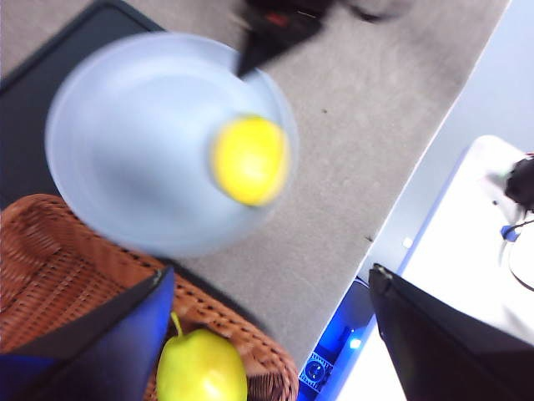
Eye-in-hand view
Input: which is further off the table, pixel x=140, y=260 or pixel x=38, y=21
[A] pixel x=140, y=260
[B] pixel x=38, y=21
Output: A
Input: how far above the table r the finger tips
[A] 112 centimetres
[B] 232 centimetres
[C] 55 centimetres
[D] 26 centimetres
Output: D
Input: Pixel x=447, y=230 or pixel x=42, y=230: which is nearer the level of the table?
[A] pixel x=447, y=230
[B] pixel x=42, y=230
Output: A
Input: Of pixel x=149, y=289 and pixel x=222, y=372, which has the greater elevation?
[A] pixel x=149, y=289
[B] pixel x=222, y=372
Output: A
